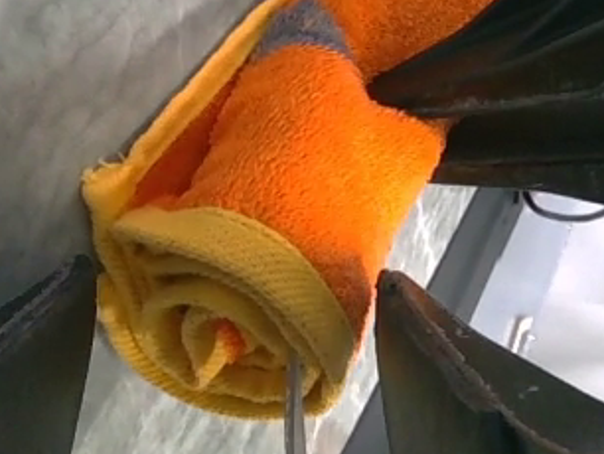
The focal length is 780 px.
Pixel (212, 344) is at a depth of 6 in.
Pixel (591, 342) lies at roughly 51 in from the camera.
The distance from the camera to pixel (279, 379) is 6 in.
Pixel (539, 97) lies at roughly 6 in from the camera.
